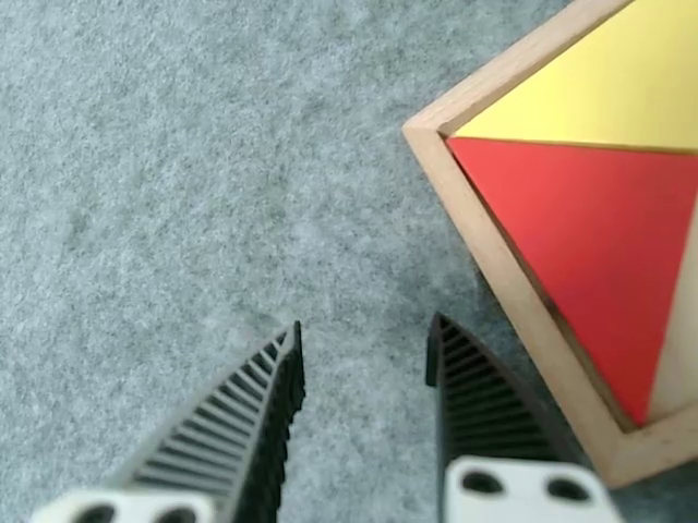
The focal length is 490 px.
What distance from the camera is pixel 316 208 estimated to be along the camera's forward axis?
0.627 ft

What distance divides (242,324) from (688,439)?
0.482ft

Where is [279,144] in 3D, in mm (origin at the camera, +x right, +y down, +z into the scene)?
(-29, -51, 205)

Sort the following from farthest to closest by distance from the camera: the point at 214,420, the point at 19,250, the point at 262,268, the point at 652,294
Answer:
1. the point at 19,250
2. the point at 262,268
3. the point at 652,294
4. the point at 214,420

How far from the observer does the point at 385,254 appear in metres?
0.174

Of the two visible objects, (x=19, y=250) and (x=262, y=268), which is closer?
(x=262, y=268)

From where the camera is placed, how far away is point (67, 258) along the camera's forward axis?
24.9cm

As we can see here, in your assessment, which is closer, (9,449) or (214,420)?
(214,420)

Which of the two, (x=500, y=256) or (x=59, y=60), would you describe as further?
(x=59, y=60)

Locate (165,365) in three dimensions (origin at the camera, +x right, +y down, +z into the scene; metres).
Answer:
(-0.078, 0.042, 0.207)

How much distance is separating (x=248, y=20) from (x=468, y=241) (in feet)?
0.506

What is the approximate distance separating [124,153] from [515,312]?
0.203 meters

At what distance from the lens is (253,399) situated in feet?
0.331

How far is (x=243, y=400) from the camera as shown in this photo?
0.101 m

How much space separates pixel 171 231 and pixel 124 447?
0.309 feet

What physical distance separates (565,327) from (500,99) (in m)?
0.076

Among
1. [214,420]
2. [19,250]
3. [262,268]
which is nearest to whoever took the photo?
[214,420]

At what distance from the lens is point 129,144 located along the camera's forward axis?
0.246 metres

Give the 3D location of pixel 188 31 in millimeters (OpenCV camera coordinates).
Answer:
(-80, -116, 245)

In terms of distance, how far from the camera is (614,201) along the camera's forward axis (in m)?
0.134

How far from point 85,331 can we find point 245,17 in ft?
0.539

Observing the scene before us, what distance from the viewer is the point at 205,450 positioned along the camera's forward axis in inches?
3.42

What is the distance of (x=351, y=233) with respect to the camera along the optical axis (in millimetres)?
182
